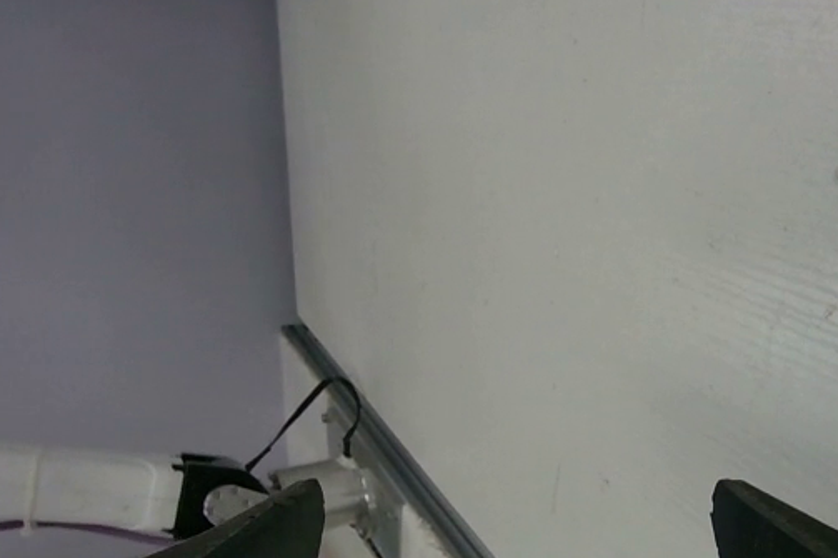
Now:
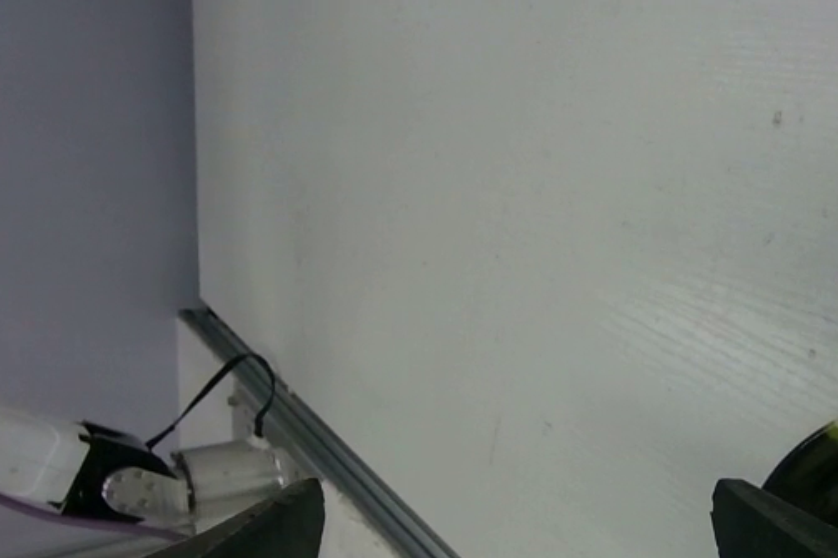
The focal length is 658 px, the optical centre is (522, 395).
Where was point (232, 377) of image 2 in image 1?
[326, 394]
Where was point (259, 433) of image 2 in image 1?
[347, 454]
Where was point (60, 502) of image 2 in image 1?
[172, 528]
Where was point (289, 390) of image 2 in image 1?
[372, 411]
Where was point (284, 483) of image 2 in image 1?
[369, 501]
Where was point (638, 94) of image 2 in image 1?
[689, 132]
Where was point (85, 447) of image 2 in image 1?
[180, 475]
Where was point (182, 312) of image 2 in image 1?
[284, 327]
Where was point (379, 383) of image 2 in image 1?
[449, 415]
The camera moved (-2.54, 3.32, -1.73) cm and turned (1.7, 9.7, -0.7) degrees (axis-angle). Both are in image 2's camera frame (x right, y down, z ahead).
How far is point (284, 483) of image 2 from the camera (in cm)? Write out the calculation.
In image 1: (369, 501)
Lens distortion: small
With the camera's turn undone = (369, 501) rotated by (-1.7, -9.7, 0.7) degrees = (243, 525)
Shift in y = 525 - 483 = 42 px
Pixels from centre = 525 - 395 = 130 px
Depth = (focal length · move down - pixels from centre · move ahead) / shift = (658 · 3.32 - 130 · (-1.73)) / 42 = (2184.56 - (-224.9)) / 42 = 2409.46 / 42 = 57.4 cm
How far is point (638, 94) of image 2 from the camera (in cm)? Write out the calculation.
In image 1: (689, 132)
Lens distortion: small
With the camera's turn undone = (689, 132) rotated by (-1.7, -9.7, 0.7) degrees = (576, 163)
Shift in y = 163 - 94 = 69 px
Pixels from centre = 163 - 395 = -232 px
Depth = (focal length · move down - pixels from centre · move ahead) / shift = (658 · 3.32 - (-232) · (-1.73)) / 69 = (2184.56 - 401.36) / 69 = 1783.2 / 69 = 25.8 cm
